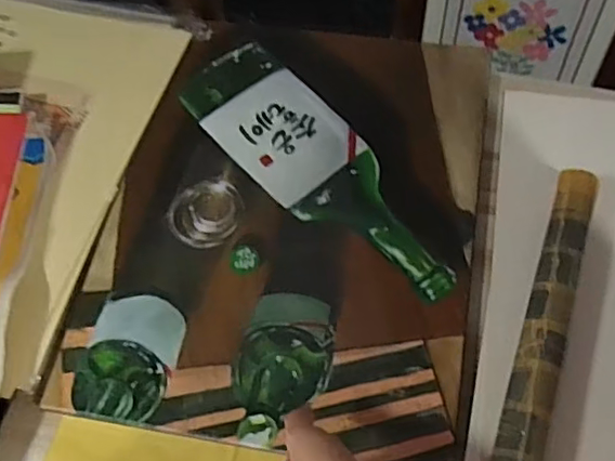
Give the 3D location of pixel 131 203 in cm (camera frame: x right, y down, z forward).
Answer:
(-19.6, -3.0, 71.3)

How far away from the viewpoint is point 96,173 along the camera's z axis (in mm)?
728

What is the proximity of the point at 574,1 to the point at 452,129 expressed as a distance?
2.327 ft

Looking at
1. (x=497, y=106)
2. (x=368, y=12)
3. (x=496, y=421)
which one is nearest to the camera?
(x=496, y=421)

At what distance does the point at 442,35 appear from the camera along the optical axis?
135.4cm

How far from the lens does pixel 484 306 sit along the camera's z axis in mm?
631

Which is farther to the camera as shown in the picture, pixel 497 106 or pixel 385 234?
pixel 497 106

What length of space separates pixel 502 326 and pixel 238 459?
0.29 meters

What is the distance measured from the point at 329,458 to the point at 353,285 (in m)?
0.23

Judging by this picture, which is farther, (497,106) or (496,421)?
(497,106)

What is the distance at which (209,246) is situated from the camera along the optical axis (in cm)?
67.7

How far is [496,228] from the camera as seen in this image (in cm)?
66.8

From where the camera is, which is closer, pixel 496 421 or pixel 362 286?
pixel 496 421

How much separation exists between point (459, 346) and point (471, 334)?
0.02 meters

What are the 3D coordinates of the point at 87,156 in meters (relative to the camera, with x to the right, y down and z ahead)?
(-0.255, -0.086, 0.741)

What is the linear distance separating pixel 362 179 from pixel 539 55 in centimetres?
82.5

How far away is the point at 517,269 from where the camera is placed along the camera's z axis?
2.068 feet

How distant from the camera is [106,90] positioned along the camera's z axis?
781 mm

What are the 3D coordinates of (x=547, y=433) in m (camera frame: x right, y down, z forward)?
(0.215, 0.181, 0.541)

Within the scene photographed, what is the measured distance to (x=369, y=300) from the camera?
2.090 ft

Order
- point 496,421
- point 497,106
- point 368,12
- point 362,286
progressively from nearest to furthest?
1. point 496,421
2. point 362,286
3. point 497,106
4. point 368,12

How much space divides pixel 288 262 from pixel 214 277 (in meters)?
0.08

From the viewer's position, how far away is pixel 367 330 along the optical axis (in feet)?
2.04
